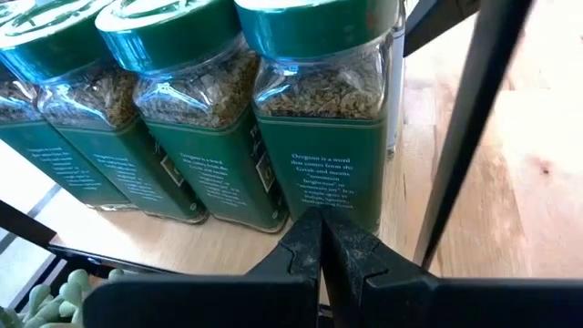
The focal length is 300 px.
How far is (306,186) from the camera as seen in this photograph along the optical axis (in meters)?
0.104

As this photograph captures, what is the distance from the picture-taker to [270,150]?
10.0cm

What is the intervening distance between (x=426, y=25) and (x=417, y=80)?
14.4 cm

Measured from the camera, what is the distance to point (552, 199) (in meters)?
0.180

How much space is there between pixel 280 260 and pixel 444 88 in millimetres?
264

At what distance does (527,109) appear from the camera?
231mm

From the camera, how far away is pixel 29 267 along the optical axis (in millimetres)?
165

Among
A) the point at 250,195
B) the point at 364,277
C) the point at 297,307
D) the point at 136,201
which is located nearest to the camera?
the point at 297,307

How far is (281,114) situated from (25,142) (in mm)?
130

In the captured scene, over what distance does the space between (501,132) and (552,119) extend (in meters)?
0.038

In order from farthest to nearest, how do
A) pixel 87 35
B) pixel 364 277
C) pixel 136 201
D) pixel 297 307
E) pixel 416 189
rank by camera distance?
pixel 416 189
pixel 136 201
pixel 87 35
pixel 364 277
pixel 297 307

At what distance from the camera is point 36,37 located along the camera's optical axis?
86 mm

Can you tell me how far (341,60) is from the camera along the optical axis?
0.235 ft

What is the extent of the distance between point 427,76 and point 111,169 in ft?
0.905

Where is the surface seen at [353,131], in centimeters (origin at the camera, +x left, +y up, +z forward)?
(-1.6, 1.0, 8.1)

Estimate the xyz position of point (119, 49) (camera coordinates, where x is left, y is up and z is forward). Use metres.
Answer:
(0.047, 0.032, 0.080)

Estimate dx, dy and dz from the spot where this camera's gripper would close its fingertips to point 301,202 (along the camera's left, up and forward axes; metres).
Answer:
(0.007, 0.005, 0.004)

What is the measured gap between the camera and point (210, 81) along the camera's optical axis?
9.2 cm

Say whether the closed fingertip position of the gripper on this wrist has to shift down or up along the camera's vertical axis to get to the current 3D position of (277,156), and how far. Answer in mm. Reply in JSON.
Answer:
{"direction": "up", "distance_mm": 22}

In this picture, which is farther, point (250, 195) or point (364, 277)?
point (250, 195)

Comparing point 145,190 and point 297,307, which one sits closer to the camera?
point 297,307

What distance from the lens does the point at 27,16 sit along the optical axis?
3.96 inches

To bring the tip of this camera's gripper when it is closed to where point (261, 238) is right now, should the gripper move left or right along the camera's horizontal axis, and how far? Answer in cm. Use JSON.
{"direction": "left", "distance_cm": 2.6}

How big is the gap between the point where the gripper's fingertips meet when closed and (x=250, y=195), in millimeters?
32

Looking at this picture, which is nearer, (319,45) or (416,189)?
(319,45)

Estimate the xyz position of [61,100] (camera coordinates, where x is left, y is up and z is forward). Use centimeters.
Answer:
(8.6, 2.4, 10.8)

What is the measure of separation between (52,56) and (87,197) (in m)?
0.099
